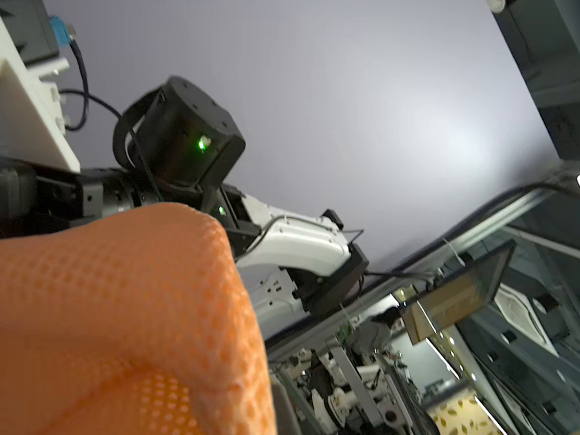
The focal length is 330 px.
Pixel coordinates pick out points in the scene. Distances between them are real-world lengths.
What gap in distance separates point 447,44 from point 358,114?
0.218 m

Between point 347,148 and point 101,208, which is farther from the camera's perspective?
point 347,148

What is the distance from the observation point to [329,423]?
130.3 cm

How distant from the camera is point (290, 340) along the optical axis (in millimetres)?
802

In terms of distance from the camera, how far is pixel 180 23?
681 mm

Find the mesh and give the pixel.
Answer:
[52,323]

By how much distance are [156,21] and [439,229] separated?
0.760 m

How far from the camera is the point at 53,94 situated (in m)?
0.157

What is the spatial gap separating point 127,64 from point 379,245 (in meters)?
0.681

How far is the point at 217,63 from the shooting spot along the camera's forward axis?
70.1 centimetres

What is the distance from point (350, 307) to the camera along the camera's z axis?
79.5 centimetres

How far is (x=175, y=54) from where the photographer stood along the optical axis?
69.0 centimetres

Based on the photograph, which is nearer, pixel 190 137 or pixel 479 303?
pixel 190 137

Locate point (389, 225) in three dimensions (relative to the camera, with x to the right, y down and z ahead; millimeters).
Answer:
(221, 16, 791)

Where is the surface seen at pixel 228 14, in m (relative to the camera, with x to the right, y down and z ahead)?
(-0.133, -0.403, 0.687)

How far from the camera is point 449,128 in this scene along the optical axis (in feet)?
2.503

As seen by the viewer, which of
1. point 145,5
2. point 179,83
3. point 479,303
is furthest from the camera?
point 479,303

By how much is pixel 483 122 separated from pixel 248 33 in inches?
20.89
